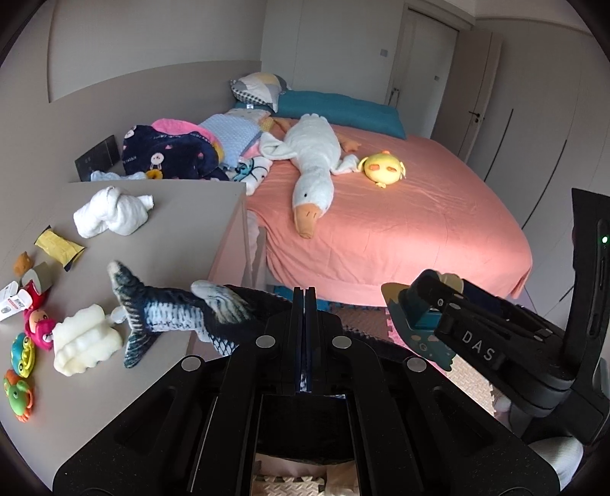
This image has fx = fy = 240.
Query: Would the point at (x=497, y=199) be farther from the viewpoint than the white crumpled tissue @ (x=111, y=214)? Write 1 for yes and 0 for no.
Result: 1
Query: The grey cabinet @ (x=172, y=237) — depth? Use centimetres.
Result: Around 26.0 centimetres.
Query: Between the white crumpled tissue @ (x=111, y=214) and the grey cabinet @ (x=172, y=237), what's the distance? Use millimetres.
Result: It comes to 88 millimetres.
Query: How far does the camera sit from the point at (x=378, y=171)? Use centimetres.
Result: Its depth is about 99.5 centimetres.
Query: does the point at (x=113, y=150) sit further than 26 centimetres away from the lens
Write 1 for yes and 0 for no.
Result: 1
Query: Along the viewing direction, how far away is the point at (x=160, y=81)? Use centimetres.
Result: Approximately 61.5 centimetres.
